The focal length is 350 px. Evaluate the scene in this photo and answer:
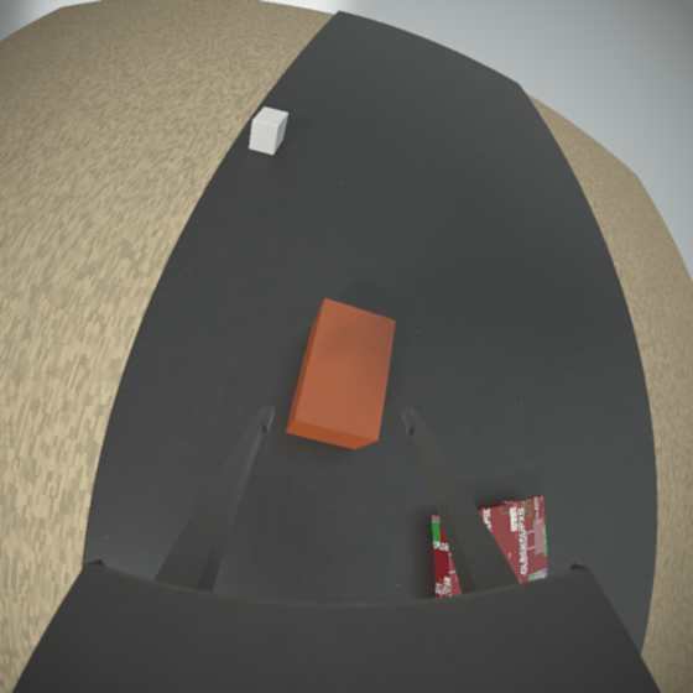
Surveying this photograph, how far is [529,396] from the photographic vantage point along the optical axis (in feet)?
1.10

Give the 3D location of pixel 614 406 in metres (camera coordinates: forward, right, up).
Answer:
(0.376, 0.365, -0.082)

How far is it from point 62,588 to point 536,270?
51.78 inches

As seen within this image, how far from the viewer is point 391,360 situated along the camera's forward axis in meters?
0.30

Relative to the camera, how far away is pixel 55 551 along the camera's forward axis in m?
0.61

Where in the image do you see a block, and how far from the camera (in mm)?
[343,376], 233 mm

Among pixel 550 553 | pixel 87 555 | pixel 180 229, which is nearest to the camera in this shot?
pixel 87 555

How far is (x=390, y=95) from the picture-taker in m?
0.52

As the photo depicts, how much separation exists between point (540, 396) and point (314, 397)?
0.26 meters

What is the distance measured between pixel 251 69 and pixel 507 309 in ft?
7.62

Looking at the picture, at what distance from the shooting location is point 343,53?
573mm

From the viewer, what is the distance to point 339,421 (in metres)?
0.22

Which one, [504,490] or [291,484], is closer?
[291,484]

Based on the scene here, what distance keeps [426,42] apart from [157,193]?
1.11m

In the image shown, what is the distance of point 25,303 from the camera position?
0.84 metres

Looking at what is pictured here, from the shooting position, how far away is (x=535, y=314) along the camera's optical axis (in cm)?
38.7

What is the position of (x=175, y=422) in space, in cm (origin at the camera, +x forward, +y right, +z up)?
(23.4, -12.7, -5.6)

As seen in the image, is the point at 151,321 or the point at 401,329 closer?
the point at 151,321
